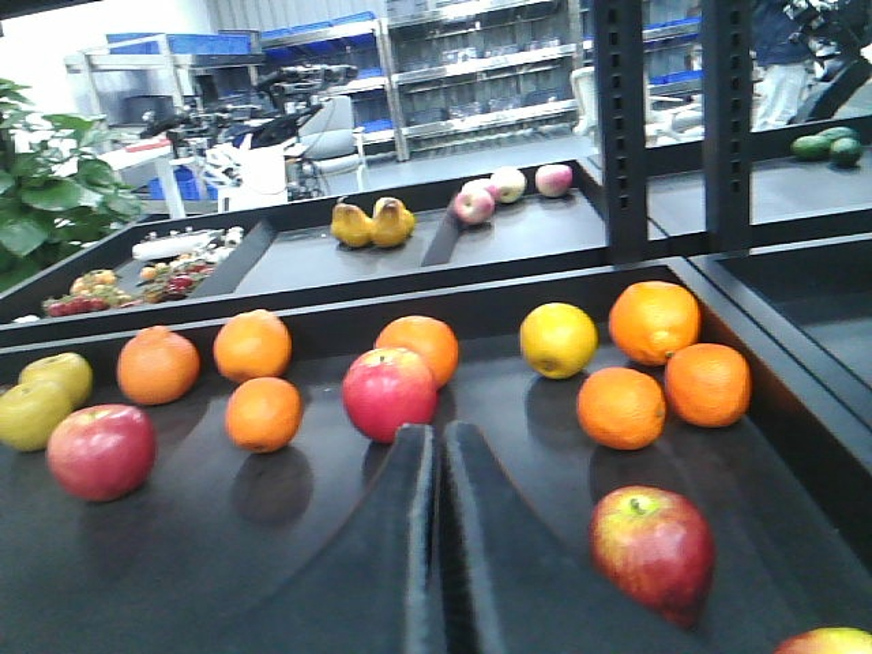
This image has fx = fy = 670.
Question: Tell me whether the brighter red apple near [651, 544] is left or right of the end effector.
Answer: right

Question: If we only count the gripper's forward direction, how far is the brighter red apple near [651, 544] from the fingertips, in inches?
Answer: 8.3 inches

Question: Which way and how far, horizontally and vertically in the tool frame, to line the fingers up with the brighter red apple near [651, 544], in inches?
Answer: 5.1 inches to the right and 7.7 inches down

